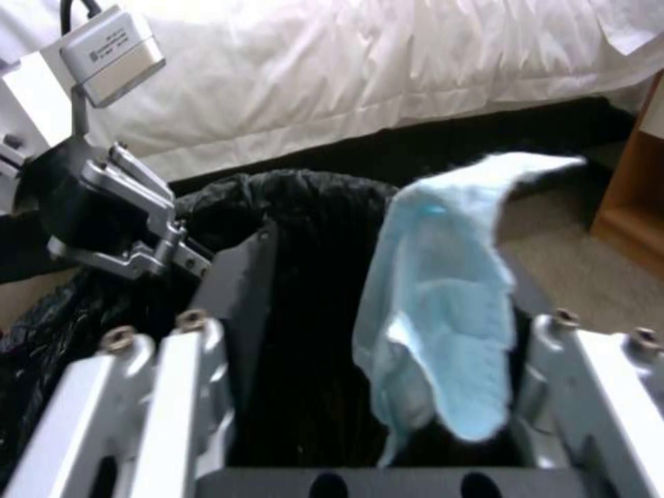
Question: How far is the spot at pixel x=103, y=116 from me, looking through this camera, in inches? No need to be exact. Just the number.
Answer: 18

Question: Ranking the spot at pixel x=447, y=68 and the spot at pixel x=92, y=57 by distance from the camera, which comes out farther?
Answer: spot at pixel x=447, y=68

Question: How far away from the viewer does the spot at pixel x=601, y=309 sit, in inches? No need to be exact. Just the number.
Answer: 35

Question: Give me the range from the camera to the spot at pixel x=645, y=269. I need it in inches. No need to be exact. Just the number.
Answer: 39

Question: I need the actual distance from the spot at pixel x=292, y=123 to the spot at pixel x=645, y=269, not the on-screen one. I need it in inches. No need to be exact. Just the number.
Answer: 44

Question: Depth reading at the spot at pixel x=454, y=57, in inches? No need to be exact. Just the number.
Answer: 26

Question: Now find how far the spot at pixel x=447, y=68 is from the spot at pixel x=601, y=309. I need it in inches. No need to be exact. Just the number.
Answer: 26

